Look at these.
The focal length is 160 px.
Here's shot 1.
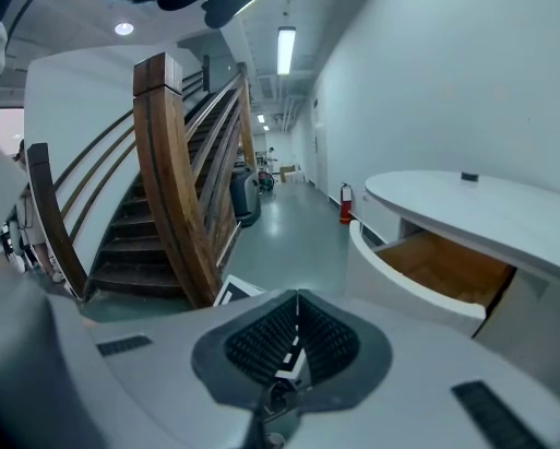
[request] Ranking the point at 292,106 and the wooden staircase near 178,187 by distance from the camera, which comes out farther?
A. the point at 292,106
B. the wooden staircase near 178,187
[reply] A
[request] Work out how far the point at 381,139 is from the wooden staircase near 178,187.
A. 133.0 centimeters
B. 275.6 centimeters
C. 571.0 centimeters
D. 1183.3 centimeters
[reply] A
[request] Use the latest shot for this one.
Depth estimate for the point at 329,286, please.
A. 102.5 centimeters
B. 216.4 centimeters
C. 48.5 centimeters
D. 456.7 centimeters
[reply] A
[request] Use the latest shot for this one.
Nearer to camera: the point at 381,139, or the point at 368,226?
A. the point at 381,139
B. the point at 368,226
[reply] A
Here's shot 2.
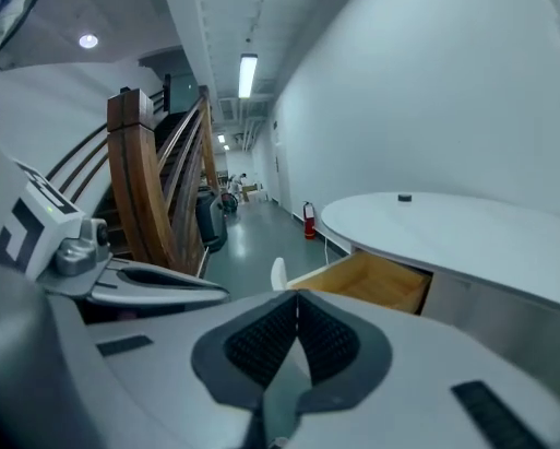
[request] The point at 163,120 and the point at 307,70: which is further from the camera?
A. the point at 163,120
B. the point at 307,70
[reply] A
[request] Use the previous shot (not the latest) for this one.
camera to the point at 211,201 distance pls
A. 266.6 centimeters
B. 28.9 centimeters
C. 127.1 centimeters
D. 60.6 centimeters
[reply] C
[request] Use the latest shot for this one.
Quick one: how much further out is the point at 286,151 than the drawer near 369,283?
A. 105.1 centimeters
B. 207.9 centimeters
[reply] B
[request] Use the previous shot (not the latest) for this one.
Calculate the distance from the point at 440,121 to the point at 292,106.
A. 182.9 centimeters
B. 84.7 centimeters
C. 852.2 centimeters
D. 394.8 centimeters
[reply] D
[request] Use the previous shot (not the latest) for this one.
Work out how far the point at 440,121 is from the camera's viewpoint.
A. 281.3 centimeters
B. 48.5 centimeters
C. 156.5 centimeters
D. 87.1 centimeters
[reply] B
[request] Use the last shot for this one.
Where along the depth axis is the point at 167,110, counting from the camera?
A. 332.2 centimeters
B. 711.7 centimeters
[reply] A
